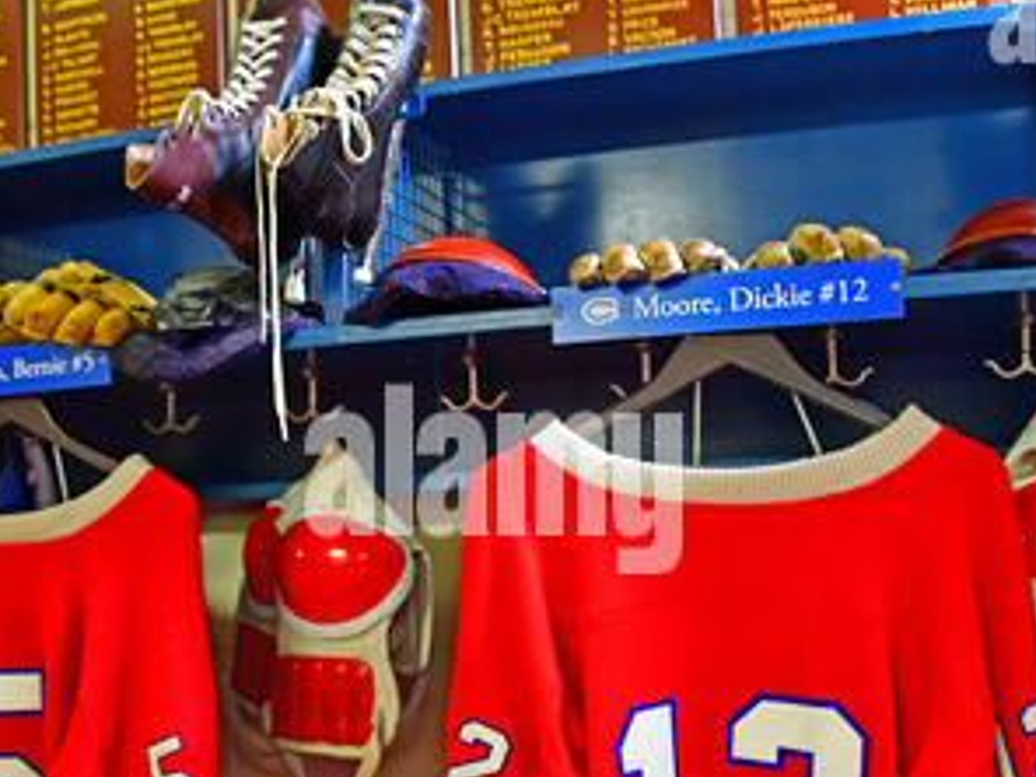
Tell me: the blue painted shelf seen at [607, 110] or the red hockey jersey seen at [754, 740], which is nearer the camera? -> red hockey jersey
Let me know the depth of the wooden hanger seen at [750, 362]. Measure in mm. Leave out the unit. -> 1383
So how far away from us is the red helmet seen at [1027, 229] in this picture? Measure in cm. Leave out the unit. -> 134.2
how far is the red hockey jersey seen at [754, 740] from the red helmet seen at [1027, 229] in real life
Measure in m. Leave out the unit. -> 0.590
